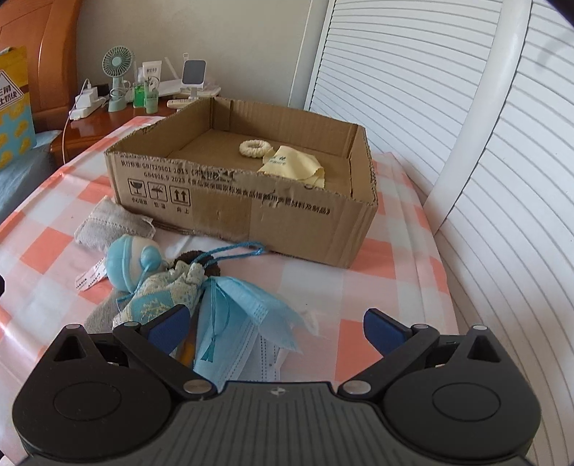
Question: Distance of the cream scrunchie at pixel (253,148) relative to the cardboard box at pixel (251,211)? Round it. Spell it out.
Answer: Seventeen centimetres

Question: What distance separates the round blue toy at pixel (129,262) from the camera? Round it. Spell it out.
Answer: Seventeen centimetres

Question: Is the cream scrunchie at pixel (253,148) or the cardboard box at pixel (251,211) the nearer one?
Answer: The cardboard box

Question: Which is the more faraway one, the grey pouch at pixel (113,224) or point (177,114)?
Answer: Point (177,114)

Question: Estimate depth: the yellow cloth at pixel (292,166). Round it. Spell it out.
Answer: Thirty-three centimetres

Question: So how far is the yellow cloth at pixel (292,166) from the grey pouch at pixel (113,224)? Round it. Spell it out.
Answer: Twenty-two centimetres

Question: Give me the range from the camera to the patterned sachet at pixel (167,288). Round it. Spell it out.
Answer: Sixteen centimetres

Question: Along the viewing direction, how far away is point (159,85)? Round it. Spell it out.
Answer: Seventy-four centimetres

